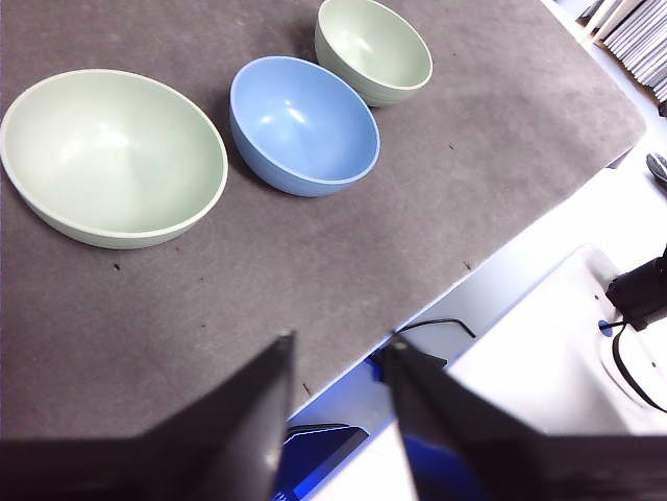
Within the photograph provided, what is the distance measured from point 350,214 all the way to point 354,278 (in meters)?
0.069

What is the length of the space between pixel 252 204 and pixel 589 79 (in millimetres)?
726

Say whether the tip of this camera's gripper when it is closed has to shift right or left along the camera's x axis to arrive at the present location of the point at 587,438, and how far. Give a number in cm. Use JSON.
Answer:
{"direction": "right", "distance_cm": 3.0}

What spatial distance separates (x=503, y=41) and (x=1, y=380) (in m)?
0.795

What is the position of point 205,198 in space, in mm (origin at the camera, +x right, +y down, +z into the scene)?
(-96, -37, 336)

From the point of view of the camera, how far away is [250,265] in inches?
14.83

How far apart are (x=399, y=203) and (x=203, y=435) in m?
0.424

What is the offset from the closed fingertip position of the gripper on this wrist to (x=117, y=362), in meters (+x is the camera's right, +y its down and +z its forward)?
(-0.142, 0.044, 0.169)

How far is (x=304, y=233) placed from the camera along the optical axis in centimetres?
41.5

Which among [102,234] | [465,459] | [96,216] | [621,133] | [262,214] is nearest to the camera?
[465,459]

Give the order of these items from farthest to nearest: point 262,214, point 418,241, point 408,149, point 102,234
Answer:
point 408,149
point 418,241
point 262,214
point 102,234

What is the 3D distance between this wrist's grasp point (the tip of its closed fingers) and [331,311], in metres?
0.257

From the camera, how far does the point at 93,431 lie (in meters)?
0.279

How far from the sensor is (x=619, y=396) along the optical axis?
0.477m

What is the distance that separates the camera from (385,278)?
430mm

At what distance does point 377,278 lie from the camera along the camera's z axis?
0.426 m

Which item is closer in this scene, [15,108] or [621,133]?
[15,108]

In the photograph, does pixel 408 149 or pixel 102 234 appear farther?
pixel 408 149

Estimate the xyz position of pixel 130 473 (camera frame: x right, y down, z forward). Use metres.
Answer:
(-0.023, 0.025, 0.053)

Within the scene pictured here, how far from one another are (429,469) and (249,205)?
0.338 meters

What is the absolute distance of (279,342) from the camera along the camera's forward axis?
4.77 inches

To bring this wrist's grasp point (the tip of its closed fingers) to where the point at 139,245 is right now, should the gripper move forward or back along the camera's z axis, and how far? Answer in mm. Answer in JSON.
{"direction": "forward", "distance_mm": 175}

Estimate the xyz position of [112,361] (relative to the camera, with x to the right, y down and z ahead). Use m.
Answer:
(-0.145, 0.070, 0.301)

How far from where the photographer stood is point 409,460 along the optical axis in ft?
0.342

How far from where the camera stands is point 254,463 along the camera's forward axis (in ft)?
0.302

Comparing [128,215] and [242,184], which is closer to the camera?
[128,215]

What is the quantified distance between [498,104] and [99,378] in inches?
23.59
